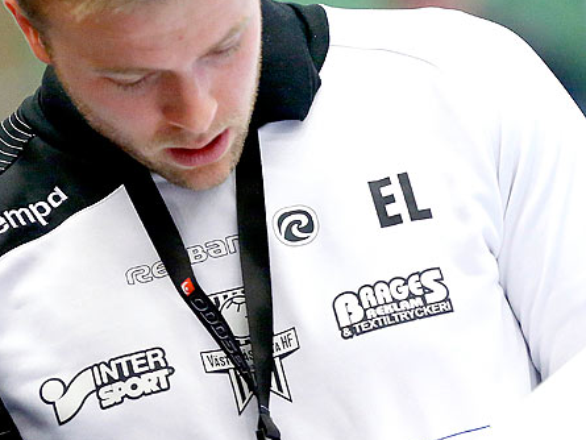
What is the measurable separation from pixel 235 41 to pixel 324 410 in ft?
1.61

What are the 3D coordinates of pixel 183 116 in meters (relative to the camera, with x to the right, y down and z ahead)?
(-0.14, -0.13, 3.55)

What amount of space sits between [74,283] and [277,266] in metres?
0.27

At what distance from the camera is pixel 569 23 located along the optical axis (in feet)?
49.5

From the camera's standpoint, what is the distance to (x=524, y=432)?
297 cm

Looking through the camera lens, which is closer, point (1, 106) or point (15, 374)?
point (15, 374)

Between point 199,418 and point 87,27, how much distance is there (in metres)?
0.52

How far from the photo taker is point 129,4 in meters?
3.47

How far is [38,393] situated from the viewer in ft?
11.5

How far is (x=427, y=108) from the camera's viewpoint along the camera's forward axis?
3.75 meters

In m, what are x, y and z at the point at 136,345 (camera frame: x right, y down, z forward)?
(-0.20, 0.16, 3.55)

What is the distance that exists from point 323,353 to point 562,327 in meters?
0.31

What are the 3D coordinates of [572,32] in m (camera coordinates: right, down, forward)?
(1.50, -1.01, 15.04)

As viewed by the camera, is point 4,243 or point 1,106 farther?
point 1,106

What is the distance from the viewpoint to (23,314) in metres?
3.59

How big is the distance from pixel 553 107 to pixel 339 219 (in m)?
0.33

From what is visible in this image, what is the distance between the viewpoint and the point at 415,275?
359 cm

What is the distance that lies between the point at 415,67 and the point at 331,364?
49 cm

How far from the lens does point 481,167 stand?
3.68 metres

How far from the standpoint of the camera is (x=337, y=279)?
362 centimetres
